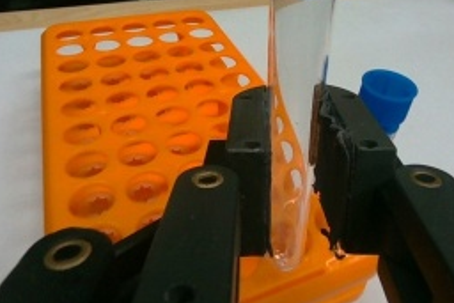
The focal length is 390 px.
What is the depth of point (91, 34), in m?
0.275
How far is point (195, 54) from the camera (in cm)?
26.3
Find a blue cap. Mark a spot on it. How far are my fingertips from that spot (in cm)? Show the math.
Where the fingertips would meet: at (290, 132), depth ~ 11.4 cm
Blue cap: at (389, 93), depth ~ 11.3 cm
Forward = object depth - fingertip depth = 11.3 - 11.4 = -0.1 cm
Right of the fingertips ~ 2.9 cm
Down from the fingertips ~ -1.2 cm
Total distance = sqrt(forward**2 + right**2 + down**2) = sqrt((-0.1)**2 + 2.9**2 + (-1.2)**2) = 3.1 cm
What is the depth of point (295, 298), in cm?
13.9
